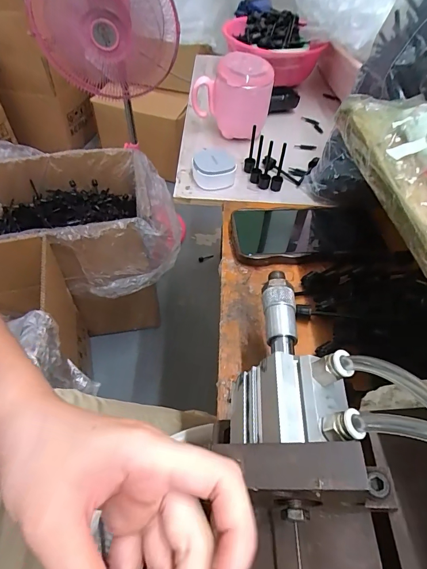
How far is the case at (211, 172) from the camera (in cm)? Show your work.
Opposite edges: (191, 168), (236, 168)
True size ≈ 6.0 cm
Apparent size = 236 − 191 = 45 px
Focal length ≈ 350 px
Distance = focal length × true size / apparent size = 350 × 6.0 / 45 = 46.7 cm
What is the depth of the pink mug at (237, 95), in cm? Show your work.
Opposite edges: (233, 51), (233, 139)
True size ≈ 12.9 cm
Apparent size = 139 − 51 = 88 px
Distance = focal length × true size / apparent size = 350 × 12.9 / 88 = 51.3 cm
